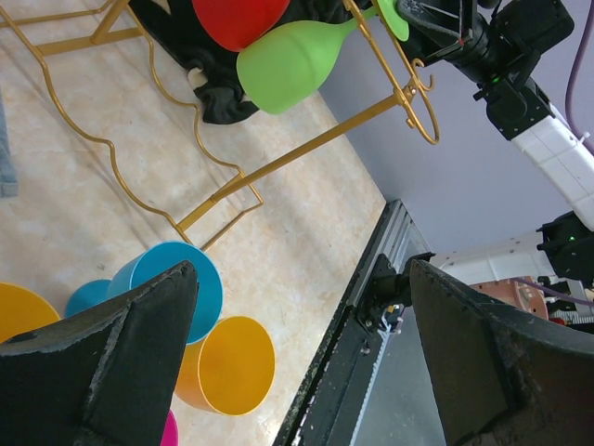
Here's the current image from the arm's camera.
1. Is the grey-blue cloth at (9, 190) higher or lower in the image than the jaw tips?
higher
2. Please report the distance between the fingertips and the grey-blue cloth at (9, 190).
33 centimetres
